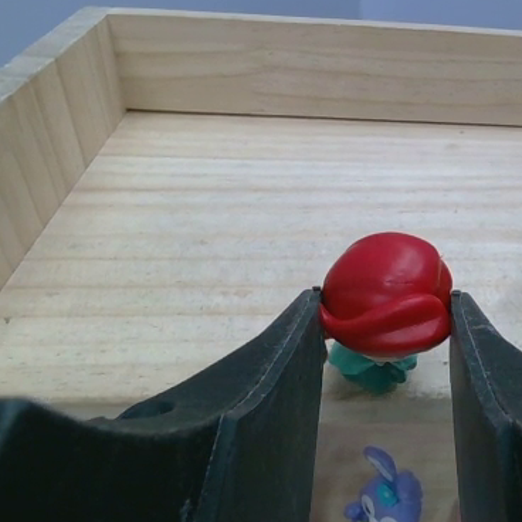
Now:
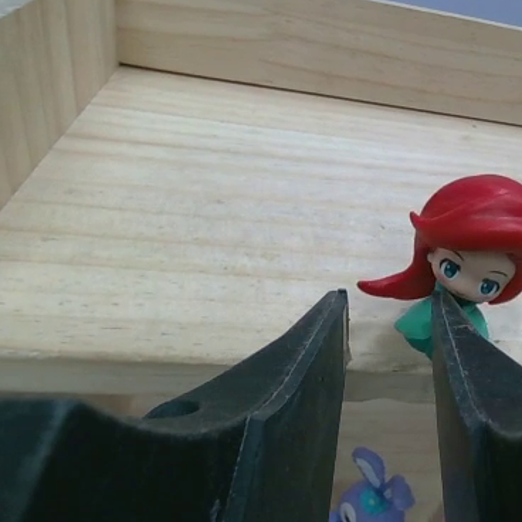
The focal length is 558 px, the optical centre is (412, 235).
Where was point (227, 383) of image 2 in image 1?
on the gripper
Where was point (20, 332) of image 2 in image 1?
[23, 383]
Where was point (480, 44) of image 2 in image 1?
[459, 53]
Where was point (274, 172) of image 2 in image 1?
[257, 206]
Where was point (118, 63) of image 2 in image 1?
[125, 109]
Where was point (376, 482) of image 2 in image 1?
[389, 477]
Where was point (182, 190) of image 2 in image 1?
[171, 234]
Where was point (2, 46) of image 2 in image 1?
out of view
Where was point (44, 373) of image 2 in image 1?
hidden
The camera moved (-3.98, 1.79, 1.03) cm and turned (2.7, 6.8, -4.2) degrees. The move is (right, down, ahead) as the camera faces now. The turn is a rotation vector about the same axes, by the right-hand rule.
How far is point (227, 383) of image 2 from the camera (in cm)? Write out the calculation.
Match in image 1: it moves with the camera, so can't triangulate
Depth ≈ 8.6 cm
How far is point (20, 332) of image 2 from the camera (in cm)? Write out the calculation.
Match in image 1: (23, 383)
Lens distortion: too large to triangulate
Depth ≈ 13.5 cm
